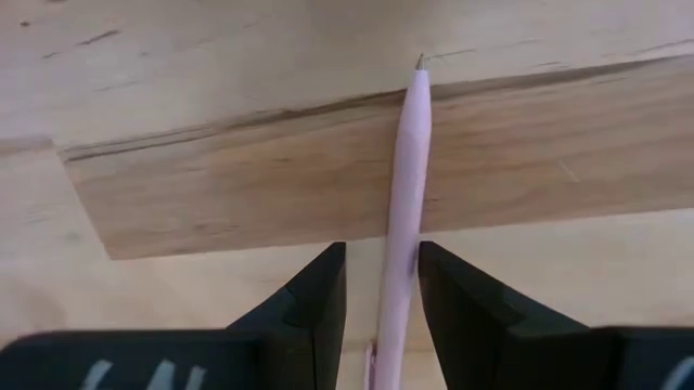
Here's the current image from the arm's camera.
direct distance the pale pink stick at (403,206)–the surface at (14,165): 11.8 cm
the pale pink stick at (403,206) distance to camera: 10.3 cm
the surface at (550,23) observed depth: 8.4 cm
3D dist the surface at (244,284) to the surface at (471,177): 8.3 cm
